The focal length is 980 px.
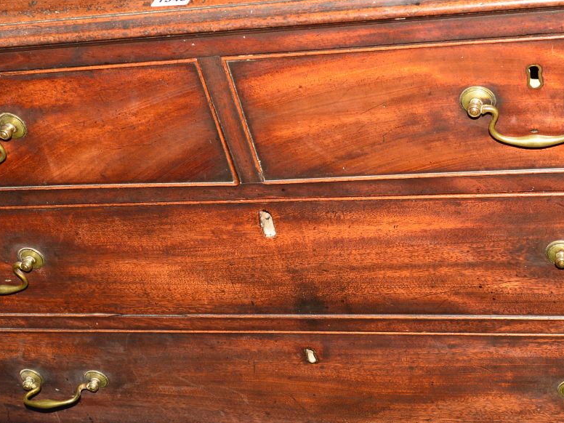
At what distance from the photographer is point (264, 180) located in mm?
1208

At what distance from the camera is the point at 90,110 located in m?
1.21

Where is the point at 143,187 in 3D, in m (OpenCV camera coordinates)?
(-0.17, -0.03, 1.26)

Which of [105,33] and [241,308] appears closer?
[105,33]

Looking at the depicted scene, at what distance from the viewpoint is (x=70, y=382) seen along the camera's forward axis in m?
1.55

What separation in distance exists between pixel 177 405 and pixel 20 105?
0.55 metres

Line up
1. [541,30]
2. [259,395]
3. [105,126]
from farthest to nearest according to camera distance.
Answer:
[259,395], [105,126], [541,30]

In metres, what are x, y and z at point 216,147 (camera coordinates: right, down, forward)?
(-0.08, -0.08, 1.19)

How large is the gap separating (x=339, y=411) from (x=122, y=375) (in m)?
0.34

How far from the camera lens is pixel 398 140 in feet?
3.69

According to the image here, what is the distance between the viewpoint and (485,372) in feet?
4.36

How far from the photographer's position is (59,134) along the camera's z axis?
1.24 m

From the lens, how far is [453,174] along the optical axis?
3.74 ft

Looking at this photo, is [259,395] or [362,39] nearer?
[362,39]

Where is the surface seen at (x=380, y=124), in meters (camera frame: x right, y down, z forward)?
(0.11, -0.10, 1.12)

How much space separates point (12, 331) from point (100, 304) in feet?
0.59

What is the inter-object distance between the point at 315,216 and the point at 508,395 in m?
0.39

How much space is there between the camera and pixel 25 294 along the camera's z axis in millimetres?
1445

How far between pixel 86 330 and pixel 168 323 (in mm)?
136

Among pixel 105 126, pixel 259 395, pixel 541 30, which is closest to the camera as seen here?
pixel 541 30

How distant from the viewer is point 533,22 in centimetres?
100

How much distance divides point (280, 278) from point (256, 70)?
0.32m
